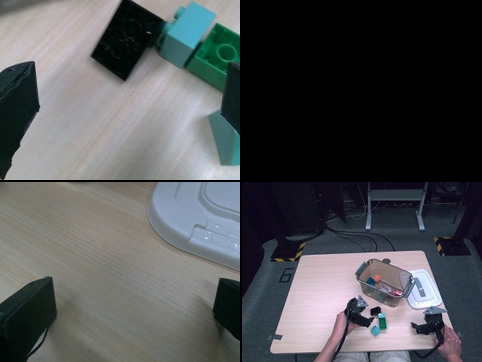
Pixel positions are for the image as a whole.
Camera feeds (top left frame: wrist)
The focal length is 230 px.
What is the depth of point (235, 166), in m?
0.141
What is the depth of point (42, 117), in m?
0.157
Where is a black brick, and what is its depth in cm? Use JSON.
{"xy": [126, 39], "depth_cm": 15.6}
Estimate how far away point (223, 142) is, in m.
0.136
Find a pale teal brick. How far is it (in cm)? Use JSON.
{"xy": [187, 33], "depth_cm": 14.4}
